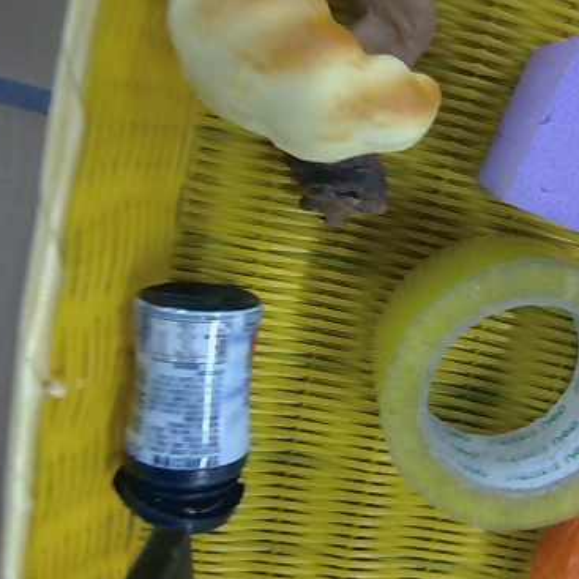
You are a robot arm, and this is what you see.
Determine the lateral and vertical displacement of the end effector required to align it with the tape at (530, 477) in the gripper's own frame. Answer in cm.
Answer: Right: 5.8cm and down: 3.8cm.
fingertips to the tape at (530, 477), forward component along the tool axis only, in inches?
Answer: Approx. 5.2in.
